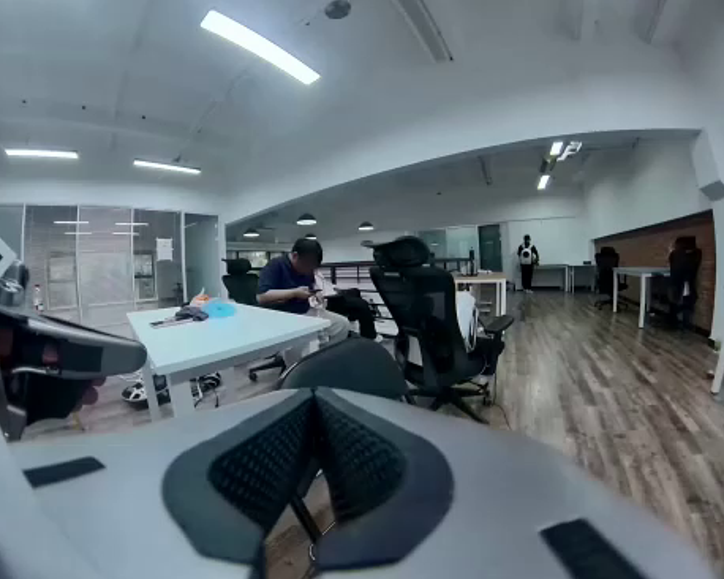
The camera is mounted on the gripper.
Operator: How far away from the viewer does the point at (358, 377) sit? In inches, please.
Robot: 22.6 inches from the camera.
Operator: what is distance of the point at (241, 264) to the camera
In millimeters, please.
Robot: It's roughly 2025 millimeters from the lens.
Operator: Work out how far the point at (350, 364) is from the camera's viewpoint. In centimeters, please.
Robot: It's about 56.9 centimeters away.
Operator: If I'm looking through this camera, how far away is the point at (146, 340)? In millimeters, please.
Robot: Roughly 555 millimeters.
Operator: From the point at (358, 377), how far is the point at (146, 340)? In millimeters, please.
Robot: The distance is about 660 millimeters.
